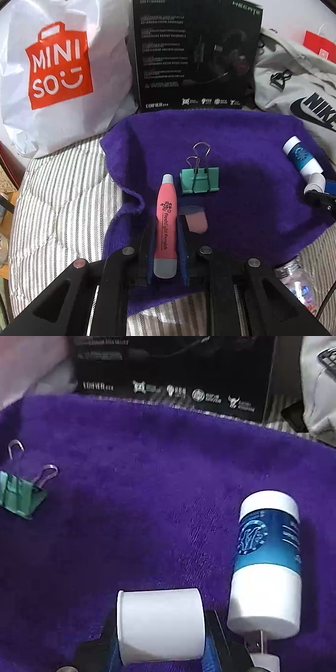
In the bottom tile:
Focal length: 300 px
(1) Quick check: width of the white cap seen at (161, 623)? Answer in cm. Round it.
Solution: 3 centimeters
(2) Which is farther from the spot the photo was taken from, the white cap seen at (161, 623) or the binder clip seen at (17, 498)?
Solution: the binder clip
